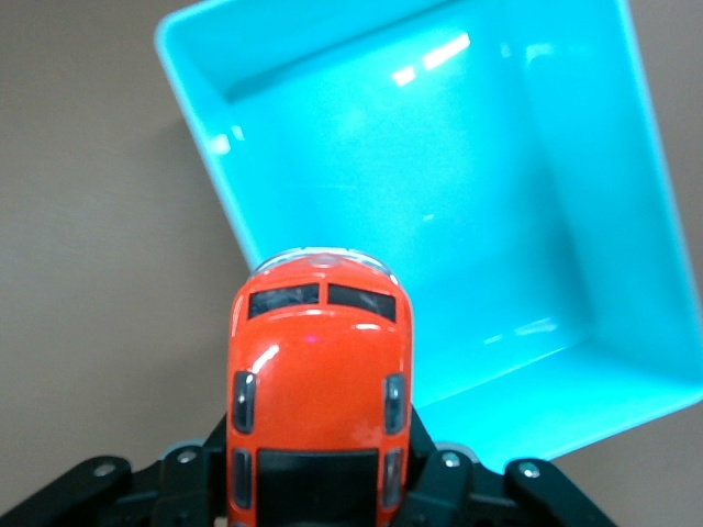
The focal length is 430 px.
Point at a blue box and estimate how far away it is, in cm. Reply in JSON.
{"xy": [469, 143], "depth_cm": 33.1}
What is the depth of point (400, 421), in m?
0.101
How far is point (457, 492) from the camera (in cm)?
9.9
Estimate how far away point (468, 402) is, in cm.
35.2
